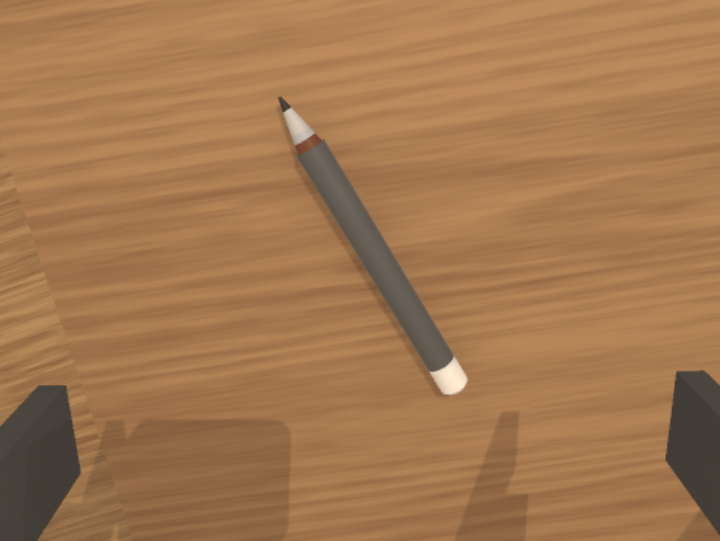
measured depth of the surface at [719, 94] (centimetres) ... 16
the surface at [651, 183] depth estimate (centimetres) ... 17
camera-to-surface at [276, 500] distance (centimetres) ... 20
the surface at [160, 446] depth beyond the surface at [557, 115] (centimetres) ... 3
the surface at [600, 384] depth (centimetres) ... 19
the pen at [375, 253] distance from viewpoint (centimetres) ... 17
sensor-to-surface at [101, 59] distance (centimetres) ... 16
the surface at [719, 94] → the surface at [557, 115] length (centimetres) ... 4
